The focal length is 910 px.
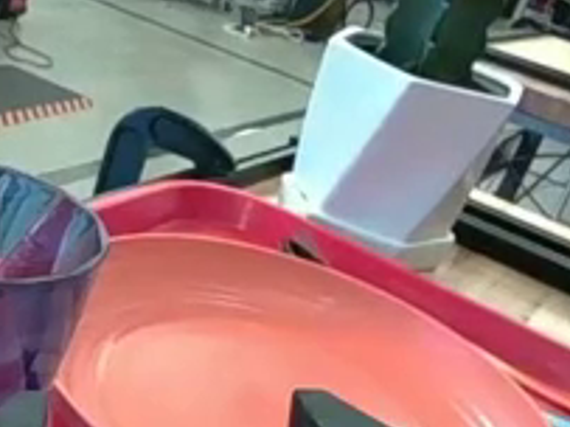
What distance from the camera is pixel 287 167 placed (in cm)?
78.6

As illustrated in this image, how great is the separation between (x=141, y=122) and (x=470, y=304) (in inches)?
10.90

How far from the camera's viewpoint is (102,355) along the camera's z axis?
0.428 metres

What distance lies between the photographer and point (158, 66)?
13.723 ft

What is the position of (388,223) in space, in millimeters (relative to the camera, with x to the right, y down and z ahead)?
(69, 8, 664)

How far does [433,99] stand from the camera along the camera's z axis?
0.614 meters

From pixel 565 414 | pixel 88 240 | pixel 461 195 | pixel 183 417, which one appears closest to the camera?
pixel 88 240

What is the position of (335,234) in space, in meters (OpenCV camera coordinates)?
(0.032, 0.015, 0.645)

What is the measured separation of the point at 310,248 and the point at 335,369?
0.509ft

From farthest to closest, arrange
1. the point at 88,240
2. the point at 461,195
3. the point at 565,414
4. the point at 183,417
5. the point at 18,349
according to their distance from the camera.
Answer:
the point at 461,195, the point at 565,414, the point at 183,417, the point at 88,240, the point at 18,349

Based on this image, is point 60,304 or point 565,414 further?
point 565,414

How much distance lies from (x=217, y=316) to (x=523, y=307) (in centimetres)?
29.1

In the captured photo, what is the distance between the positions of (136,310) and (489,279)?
0.350 metres

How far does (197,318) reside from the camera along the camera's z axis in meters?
0.495

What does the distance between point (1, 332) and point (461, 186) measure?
466 mm

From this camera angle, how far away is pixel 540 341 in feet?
1.967

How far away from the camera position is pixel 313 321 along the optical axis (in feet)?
1.735

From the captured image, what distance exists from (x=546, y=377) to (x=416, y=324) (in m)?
0.115

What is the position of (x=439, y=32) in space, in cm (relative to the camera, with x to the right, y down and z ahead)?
(9.5, -11.5, 62.5)

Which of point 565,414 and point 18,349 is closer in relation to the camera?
point 18,349

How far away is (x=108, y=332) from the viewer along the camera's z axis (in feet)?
1.461

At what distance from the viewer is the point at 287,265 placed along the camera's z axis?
54.2cm

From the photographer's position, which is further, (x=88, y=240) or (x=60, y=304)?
(x=88, y=240)
